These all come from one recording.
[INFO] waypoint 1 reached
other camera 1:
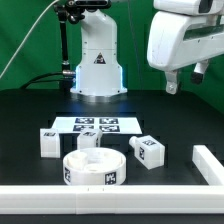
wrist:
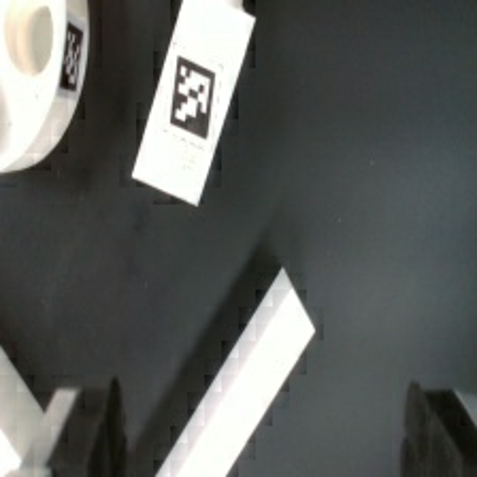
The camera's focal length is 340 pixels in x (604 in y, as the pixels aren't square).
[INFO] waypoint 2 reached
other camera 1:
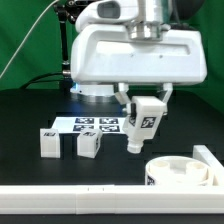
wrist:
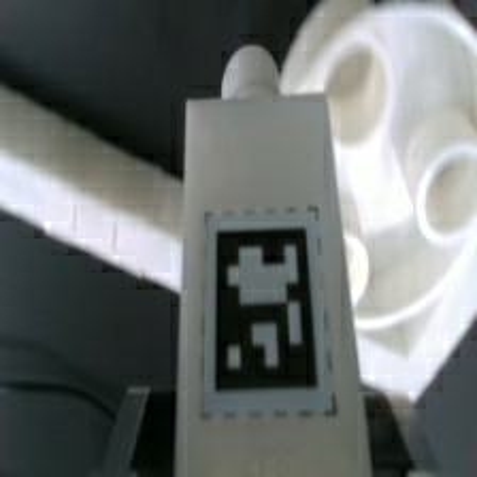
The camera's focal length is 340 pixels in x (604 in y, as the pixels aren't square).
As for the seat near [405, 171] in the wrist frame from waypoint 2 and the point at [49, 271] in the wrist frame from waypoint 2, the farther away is the point at [49, 271] in the wrist frame from waypoint 2.
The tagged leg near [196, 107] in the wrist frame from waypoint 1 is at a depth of 17.5 cm.
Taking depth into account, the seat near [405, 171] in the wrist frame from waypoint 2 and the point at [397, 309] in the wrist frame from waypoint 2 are 4.1 cm apart.
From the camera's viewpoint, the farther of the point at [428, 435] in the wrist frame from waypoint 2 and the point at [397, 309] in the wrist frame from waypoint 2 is the point at [428, 435] in the wrist frame from waypoint 2.
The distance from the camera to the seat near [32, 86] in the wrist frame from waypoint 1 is 17.5 cm.
